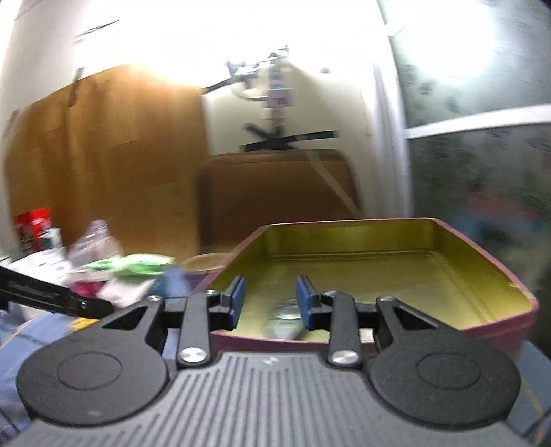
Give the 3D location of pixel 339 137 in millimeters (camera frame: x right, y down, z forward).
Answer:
(179, -209, 606)

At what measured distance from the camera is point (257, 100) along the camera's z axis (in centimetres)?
51.4

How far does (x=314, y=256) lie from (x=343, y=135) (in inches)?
13.35

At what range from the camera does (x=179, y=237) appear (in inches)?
24.01

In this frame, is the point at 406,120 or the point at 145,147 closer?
the point at 406,120

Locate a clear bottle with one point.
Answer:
(95,241)

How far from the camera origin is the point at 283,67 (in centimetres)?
53.4

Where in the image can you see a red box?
(33, 227)

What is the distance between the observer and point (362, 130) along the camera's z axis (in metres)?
0.607

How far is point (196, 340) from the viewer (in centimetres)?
6.4

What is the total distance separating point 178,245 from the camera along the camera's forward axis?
0.611m

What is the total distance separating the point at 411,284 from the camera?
311 mm

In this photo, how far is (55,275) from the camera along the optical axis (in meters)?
0.353

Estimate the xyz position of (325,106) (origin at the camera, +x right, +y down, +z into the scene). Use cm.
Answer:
(14.5, -28.7, 59.2)

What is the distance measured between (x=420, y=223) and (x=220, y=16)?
0.697 m

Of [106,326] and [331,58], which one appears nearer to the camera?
[106,326]

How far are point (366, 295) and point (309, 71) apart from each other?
1.800ft

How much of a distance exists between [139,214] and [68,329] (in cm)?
38.0

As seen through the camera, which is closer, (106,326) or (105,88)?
(106,326)
